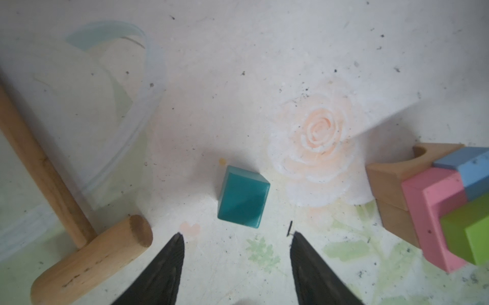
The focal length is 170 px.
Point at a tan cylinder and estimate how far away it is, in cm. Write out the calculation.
Location: (73, 276)
Edge pixels: (81, 249), (102, 281)
Apparent size = √((102 - 81)² + (281 - 249)²) = 38 px
Physical size ≈ 2.5 cm
Depth = focal length × physical size / apparent size = 170 × 2.5 / 38 = 11.2 cm
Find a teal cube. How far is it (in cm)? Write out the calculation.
Location: (245, 188)
Edge pixels: (221, 191), (265, 202)
Apparent size = √((265 - 221)² + (202 - 191)²) = 45 px
Physical size ≈ 3.1 cm
Depth = focal length × physical size / apparent size = 170 × 3.1 / 45 = 11.7 cm
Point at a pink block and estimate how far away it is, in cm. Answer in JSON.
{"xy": [435, 195], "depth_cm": 11.1}
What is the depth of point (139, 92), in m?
0.133
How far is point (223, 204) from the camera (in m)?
0.115
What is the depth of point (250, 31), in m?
0.138
